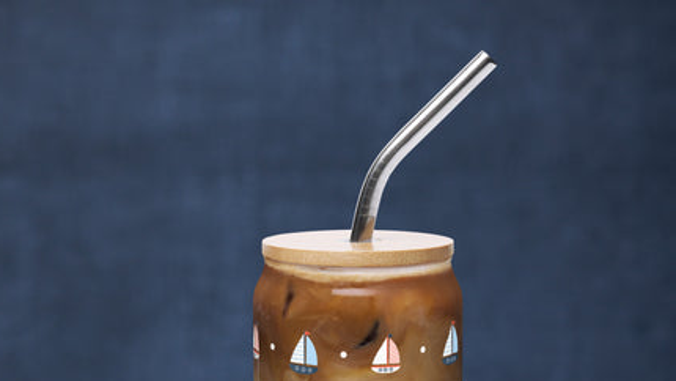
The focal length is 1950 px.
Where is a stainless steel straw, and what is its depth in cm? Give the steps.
Pixel: (412, 142)
Edge pixels: (351, 240), (483, 52)
Apparent size = sqrt((483 - 351)^2 + (240 - 52)^2) = 230 px
True size: about 7.9 cm
Depth = focal length * true size / apparent size = 1950 * 7.9 / 230 = 67.0 cm
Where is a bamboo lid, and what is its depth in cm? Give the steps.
Pixel: (357, 251)
Edge pixels: (261, 249), (453, 249)
Apparent size = 453 - 261 = 192 px
True size: about 6.7 cm
Depth = focal length * true size / apparent size = 1950 * 6.7 / 192 = 68.0 cm
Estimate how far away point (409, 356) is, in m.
0.68
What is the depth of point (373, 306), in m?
0.67
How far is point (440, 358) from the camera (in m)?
0.69
